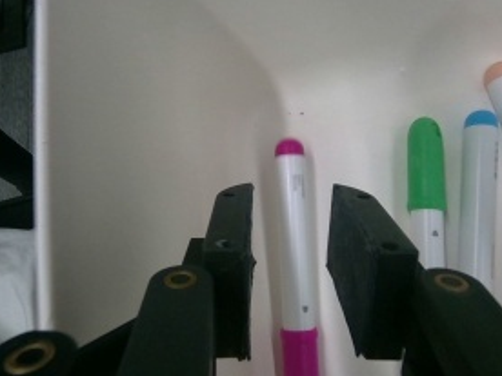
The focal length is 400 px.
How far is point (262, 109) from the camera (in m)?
0.206
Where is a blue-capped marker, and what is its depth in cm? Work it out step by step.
Location: (481, 126)
Endpoints: (460, 199), (494, 200)
Span in the image = √((494 − 460)² + (200 − 199)²) = 34 px
Real span ≈ 1.4 cm
Distance = focal length × real span / span in the image = 400 × 1.4 / 34 = 16.5 cm
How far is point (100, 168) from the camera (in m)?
0.086
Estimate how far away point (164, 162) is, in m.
0.120
